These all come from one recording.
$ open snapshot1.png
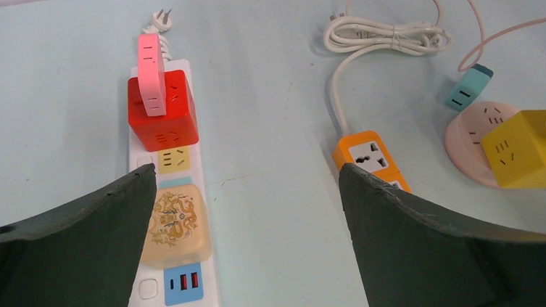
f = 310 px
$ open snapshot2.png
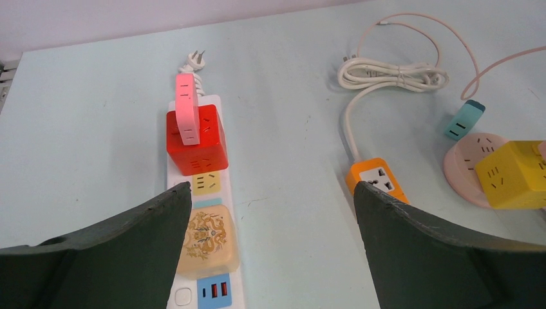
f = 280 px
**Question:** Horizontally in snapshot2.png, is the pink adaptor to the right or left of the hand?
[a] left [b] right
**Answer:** [a] left

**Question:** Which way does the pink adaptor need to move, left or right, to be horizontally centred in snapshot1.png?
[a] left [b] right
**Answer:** [b] right

